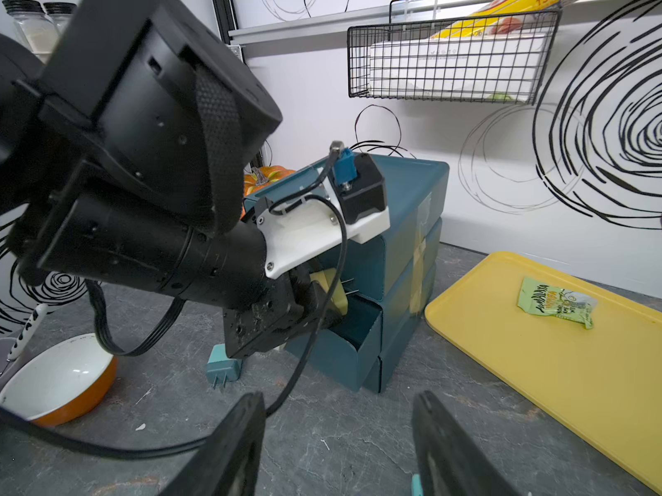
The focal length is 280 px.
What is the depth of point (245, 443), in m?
0.08
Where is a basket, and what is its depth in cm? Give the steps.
Pixel: (488, 64)
Edge pixels: (348, 60), (548, 55)
Apparent size = √((548 − 348)² + (60 − 55)²) = 200 px
Real size ≈ 26.1 cm
Depth = focal length × real size / apparent size = 280 × 26.1 / 200 = 36.5 cm
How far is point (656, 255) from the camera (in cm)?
46.0
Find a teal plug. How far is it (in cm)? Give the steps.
Pixel: (223, 369)
Edge pixels: (209, 357), (235, 380)
Apparent size = √((235 − 209)² + (380 − 357)²) = 35 px
Real size ≈ 4.7 cm
Depth = focal length × real size / apparent size = 280 × 4.7 / 35 = 37.6 cm
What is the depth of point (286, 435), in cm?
32.8
